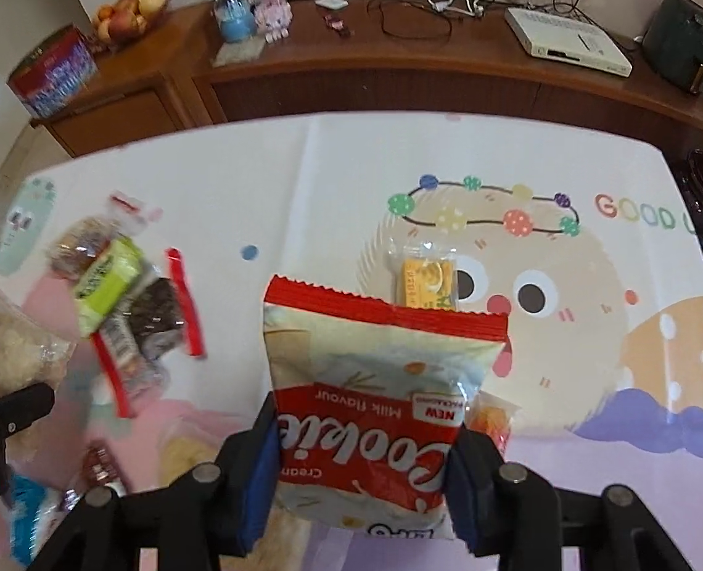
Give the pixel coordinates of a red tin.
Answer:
[52, 73]

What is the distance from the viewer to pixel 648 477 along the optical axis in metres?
0.146

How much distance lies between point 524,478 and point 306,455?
0.056 metres

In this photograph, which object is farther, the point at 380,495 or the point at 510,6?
the point at 510,6

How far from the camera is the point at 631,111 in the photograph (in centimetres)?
72.6

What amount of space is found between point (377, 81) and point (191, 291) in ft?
2.588

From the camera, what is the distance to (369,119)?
259 millimetres

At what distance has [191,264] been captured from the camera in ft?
0.732

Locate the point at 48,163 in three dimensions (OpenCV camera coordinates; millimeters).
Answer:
(-1479, -615, 1326)

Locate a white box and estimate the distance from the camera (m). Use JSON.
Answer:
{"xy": [567, 42], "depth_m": 0.701}

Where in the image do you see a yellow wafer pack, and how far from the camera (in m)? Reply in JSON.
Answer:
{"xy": [428, 279], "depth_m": 0.187}

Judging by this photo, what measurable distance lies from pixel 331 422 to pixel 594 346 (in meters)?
0.170

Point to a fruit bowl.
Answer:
(129,11)

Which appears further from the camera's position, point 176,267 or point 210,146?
point 210,146

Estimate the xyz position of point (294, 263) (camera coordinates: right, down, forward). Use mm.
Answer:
(-33, -13, 216)

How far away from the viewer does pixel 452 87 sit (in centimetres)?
80.3

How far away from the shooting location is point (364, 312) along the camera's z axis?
91mm

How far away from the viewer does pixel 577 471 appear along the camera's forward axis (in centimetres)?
15.6

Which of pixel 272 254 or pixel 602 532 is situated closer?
pixel 602 532

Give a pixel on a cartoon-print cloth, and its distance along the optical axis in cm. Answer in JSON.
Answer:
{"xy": [542, 224], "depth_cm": 21.4}

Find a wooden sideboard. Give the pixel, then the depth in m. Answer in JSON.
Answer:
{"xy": [419, 63], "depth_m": 0.740}

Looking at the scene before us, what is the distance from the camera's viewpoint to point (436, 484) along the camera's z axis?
0.089 meters

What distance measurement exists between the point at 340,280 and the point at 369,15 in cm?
95.4
